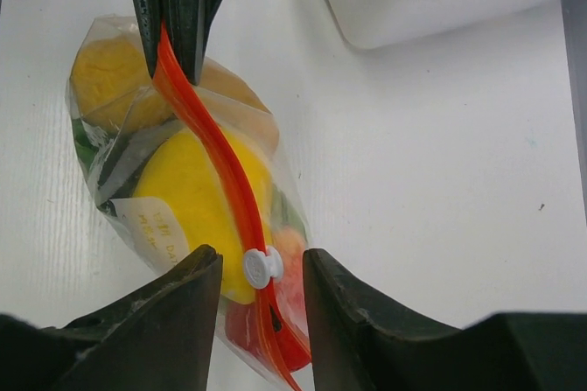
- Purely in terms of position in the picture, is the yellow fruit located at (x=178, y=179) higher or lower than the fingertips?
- The yellow fruit located at (x=178, y=179) is higher in the picture.
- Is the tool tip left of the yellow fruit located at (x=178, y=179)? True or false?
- False.
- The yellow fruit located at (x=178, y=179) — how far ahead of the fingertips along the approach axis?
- 1.1 inches along the approach axis.
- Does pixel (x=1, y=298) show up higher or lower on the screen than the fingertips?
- Pixel (x=1, y=298) is lower in the picture.
